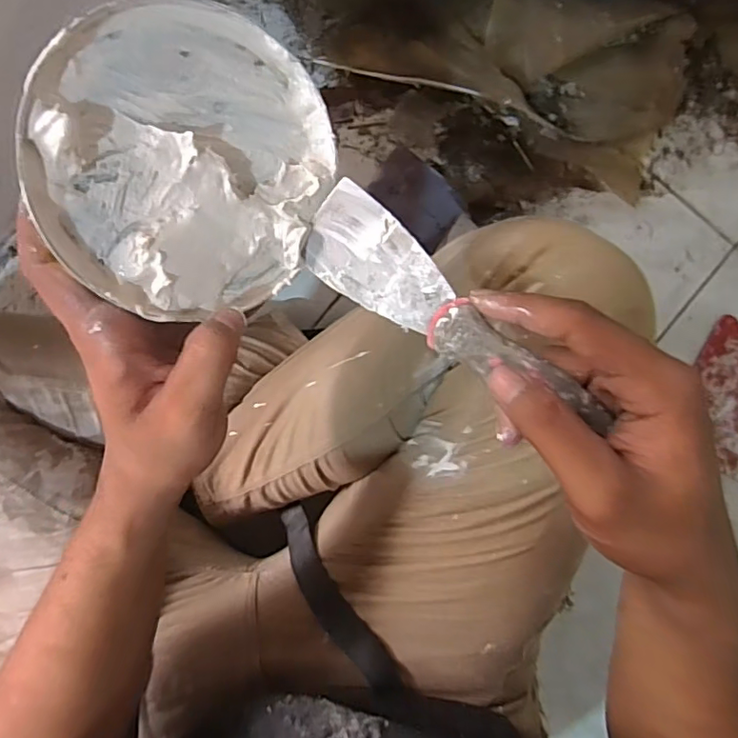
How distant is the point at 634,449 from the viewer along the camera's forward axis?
0.818 ft

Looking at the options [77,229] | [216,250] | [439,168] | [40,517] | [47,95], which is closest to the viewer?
[47,95]

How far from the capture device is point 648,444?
24.6cm

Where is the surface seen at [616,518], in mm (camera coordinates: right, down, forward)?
(98, 58, 239)

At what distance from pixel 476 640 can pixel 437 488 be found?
13.6cm

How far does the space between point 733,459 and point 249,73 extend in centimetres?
67.2

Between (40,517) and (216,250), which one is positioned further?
(40,517)

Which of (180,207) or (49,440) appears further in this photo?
(49,440)

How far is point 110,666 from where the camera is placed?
0.323 m

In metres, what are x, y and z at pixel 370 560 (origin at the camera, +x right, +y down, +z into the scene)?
(-0.001, 0.139, 0.433)

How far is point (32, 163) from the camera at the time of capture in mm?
225

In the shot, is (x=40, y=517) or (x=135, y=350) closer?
(x=135, y=350)

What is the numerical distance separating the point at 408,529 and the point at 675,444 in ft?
0.707

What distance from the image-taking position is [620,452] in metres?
0.254

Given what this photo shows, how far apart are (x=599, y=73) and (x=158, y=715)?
0.722m

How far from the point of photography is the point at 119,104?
24.1 cm

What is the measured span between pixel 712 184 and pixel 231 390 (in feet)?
1.869

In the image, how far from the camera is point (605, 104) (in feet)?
1.933

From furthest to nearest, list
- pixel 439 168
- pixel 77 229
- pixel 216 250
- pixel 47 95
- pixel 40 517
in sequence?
pixel 439 168 → pixel 40 517 → pixel 216 250 → pixel 77 229 → pixel 47 95

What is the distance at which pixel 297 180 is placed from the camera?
286mm

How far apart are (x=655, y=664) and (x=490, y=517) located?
0.113 m

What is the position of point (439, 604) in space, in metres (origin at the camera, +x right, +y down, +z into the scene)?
(0.049, 0.169, 0.435)

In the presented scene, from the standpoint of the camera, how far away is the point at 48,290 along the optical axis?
0.802 feet
